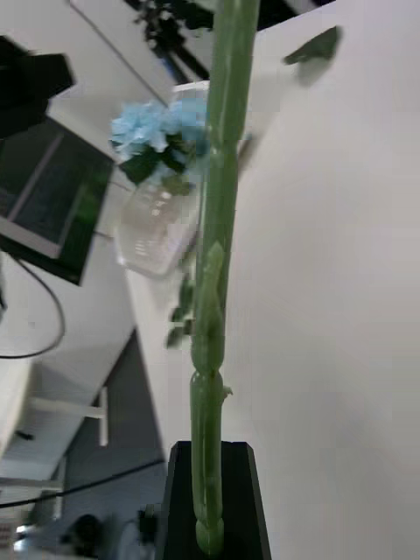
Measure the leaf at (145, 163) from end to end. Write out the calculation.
Physical size ≈ 7.6 cm
Endpoints: (127, 176), (159, 154)
Size in the image = √((159 − 127)² + (176 − 154)²) = 39 px
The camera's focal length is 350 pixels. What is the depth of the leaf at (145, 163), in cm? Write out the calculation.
Distance = focal length × physical size / size in the image = 350 × 7.6 / 39 = 68.2 cm
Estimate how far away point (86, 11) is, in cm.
183.9
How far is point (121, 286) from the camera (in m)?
2.71
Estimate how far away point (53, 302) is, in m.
2.61
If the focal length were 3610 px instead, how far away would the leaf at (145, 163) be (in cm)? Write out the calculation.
Distance = focal length × physical size / size in the image = 3610 × 7.6 / 39 = 703.5 cm
